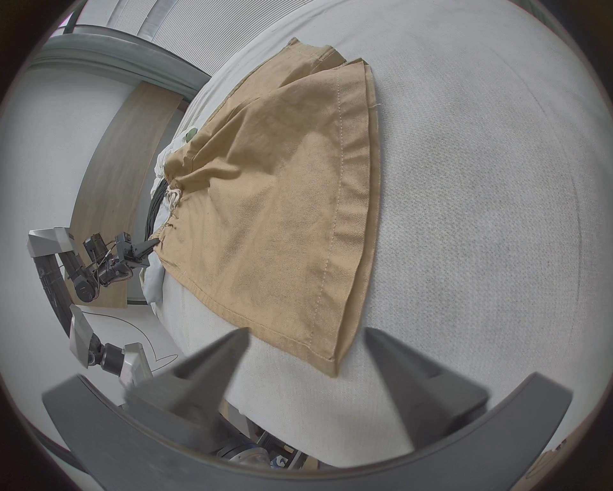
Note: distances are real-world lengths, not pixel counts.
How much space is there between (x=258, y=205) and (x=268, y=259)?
0.056m

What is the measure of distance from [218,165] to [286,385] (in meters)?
0.253

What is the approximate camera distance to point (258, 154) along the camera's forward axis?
0.504ft

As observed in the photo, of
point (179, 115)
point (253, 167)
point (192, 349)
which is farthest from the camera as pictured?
point (179, 115)

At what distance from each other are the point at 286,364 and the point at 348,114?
183 millimetres

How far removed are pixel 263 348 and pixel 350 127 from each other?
0.584 feet

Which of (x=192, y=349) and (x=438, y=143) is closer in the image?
(x=438, y=143)

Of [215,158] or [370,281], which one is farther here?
[215,158]

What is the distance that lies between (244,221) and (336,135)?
0.377ft

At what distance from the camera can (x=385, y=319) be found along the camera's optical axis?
0.078 metres

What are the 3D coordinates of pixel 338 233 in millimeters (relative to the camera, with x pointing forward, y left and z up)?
(94, -19, 8)

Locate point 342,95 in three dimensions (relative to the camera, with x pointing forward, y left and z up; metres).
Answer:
(0.086, -0.025, 0.102)

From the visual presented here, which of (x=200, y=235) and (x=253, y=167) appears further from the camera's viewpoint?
(x=200, y=235)

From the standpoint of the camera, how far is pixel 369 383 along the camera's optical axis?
0.076m

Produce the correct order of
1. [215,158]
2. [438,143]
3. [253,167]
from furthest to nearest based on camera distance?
[215,158], [253,167], [438,143]

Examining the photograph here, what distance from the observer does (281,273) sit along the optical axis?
121 millimetres

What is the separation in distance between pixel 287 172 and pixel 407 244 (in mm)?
109

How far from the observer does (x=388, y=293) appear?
78 millimetres

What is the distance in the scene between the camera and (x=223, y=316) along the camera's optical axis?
0.159 meters

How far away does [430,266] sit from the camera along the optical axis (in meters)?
0.068

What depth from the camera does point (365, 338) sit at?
0.267 ft

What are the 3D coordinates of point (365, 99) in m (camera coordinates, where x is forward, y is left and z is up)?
(0.079, -0.038, 0.093)

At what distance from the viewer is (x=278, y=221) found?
13.0 cm
